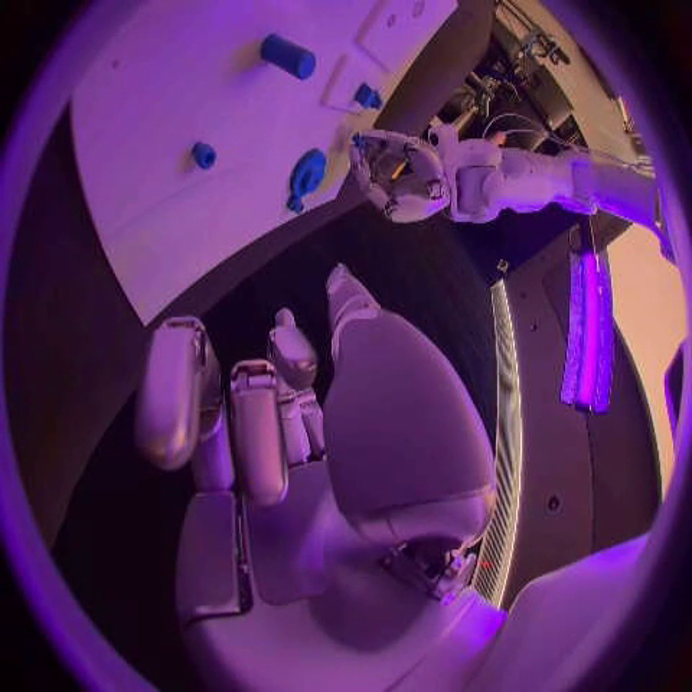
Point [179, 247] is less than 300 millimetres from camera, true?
yes
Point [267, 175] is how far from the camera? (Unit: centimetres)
17.2 centimetres
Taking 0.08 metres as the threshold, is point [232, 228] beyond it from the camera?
yes
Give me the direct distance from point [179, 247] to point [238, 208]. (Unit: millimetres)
72 millimetres
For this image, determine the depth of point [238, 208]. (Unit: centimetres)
17.2 centimetres
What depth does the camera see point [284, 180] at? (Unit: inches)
8.0 inches
